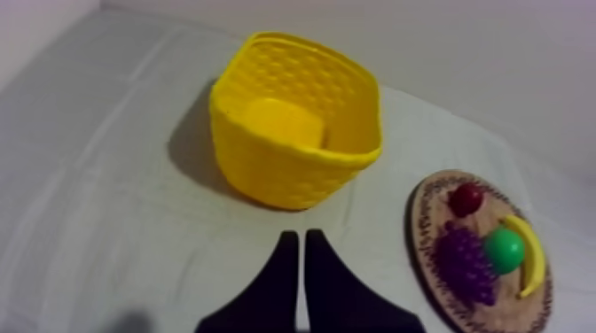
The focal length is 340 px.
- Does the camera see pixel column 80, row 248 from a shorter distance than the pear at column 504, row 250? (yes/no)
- yes
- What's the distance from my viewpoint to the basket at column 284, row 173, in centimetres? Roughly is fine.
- about 35 cm
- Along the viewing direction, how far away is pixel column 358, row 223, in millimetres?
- about 441 mm
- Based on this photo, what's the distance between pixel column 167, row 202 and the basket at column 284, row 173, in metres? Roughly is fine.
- about 0.14 m
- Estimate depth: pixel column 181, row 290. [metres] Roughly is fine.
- about 0.31 m
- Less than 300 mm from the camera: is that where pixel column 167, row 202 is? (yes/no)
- no
